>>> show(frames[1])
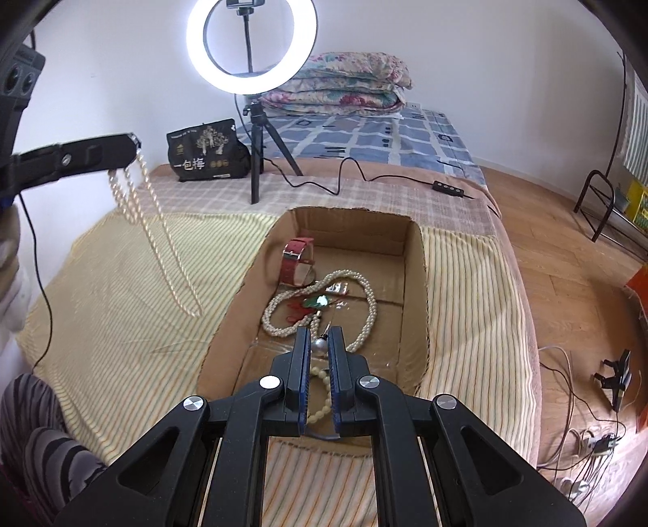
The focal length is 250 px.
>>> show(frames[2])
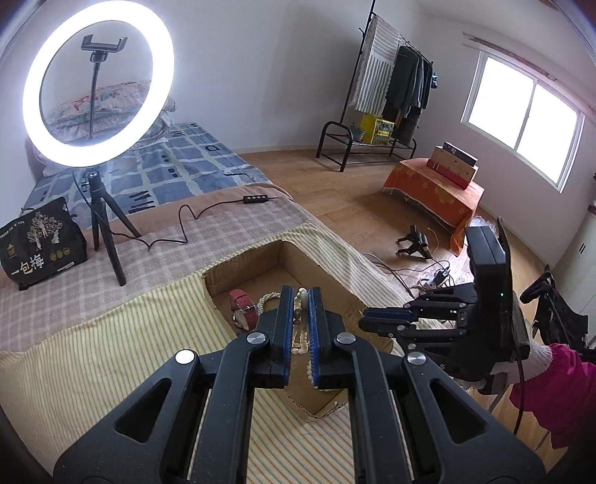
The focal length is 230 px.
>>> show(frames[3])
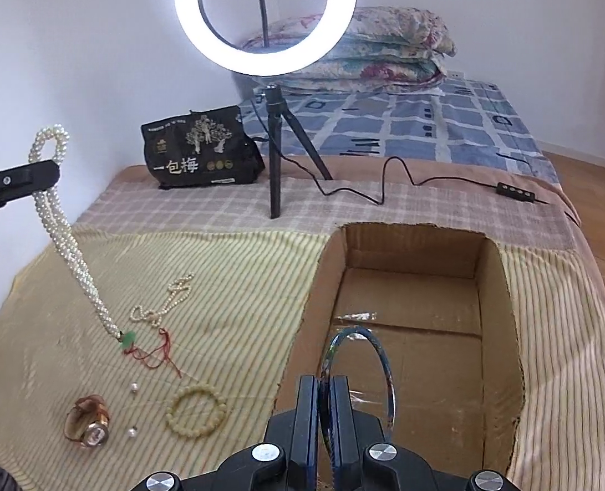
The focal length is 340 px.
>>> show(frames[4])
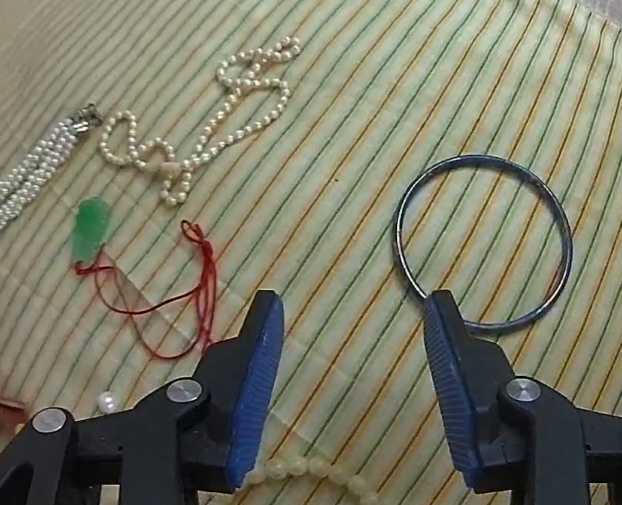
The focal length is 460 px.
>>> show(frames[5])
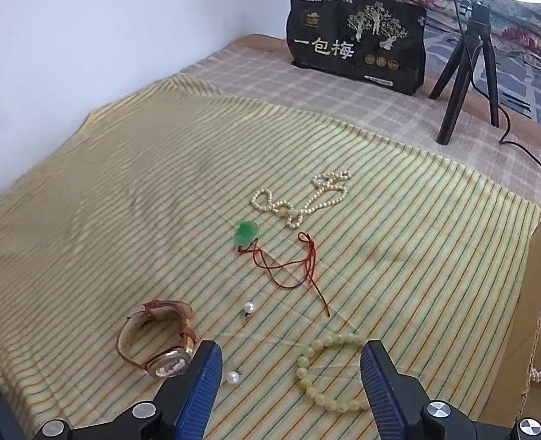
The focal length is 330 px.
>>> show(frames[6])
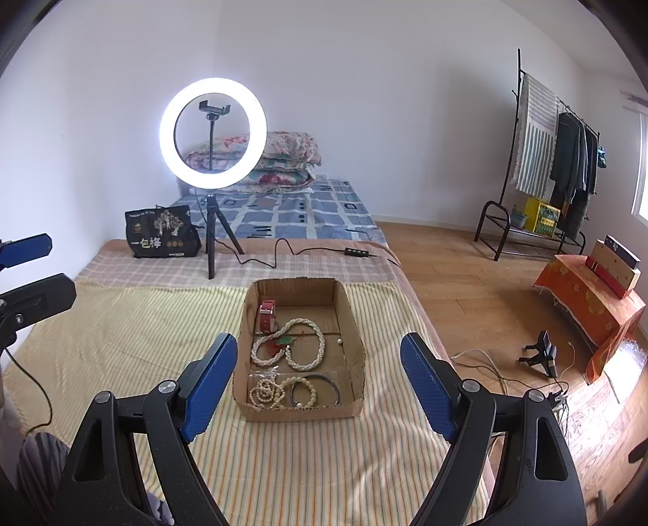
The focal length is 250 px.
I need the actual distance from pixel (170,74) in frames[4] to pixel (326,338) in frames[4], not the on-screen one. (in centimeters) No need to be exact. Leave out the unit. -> 14
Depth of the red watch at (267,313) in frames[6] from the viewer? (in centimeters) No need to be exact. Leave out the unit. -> 39
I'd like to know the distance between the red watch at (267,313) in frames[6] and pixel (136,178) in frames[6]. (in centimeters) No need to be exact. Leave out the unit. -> 90
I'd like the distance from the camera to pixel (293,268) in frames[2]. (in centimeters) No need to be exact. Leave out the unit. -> 41
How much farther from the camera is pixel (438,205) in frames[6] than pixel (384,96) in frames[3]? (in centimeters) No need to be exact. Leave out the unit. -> 77
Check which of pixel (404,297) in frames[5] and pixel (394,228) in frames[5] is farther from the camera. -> pixel (394,228) in frames[5]
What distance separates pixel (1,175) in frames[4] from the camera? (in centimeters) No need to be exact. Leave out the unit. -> 20
